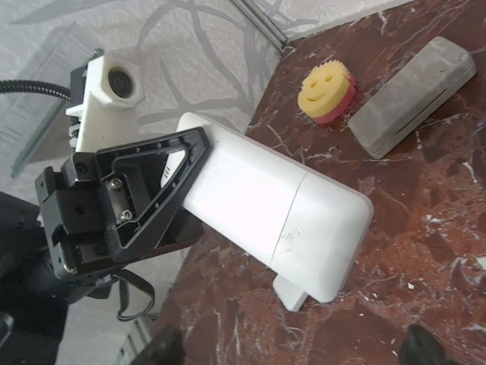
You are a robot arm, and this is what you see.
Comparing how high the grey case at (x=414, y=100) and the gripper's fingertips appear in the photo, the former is higher.
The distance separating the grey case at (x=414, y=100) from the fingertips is 35.2 centimeters.
